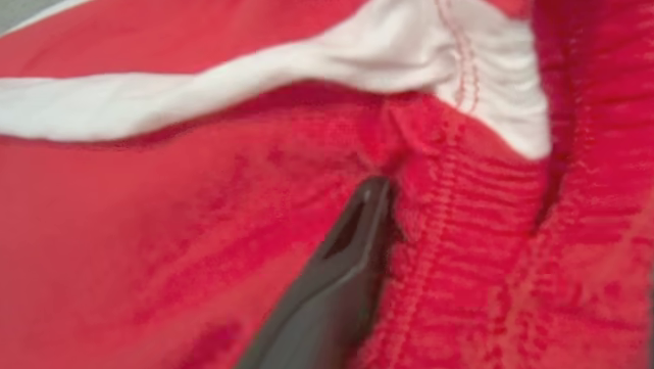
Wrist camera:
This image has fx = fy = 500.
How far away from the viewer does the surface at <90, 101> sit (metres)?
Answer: 0.156 metres
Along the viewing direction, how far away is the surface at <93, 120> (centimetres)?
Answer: 15.4 centimetres
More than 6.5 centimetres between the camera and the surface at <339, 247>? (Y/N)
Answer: Y
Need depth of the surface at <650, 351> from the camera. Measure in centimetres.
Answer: 6.2 centimetres
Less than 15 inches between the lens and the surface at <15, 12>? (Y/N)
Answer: Y
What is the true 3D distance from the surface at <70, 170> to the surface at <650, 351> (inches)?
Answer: 5.9 inches
